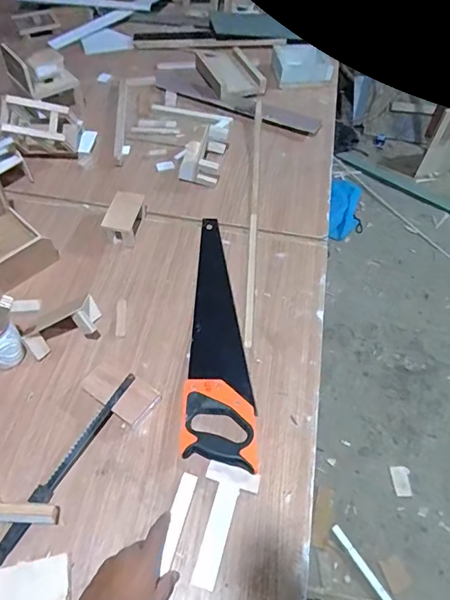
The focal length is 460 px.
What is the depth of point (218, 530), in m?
0.63
